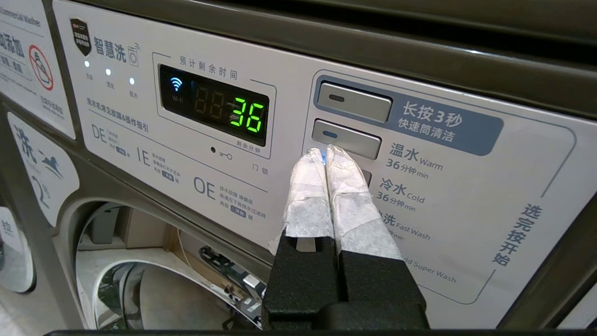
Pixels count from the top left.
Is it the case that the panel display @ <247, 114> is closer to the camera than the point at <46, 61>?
Yes.
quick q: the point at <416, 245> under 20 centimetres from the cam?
Yes.
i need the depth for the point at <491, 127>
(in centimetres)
~10.3 centimetres.
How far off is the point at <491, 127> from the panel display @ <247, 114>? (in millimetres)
~103 millimetres.
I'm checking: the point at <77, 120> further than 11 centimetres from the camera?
Yes.
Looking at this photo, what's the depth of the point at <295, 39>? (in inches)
~5.0 inches.
